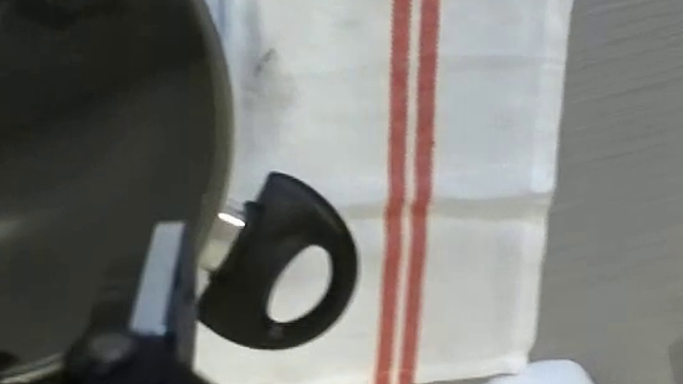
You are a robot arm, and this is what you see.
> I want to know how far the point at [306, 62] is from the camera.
0.462 m
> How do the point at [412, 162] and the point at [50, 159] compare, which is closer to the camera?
the point at [50, 159]
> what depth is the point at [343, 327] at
0.535 m
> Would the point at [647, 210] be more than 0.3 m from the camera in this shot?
yes
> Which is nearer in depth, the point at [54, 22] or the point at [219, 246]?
the point at [54, 22]
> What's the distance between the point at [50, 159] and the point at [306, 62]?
0.158 m
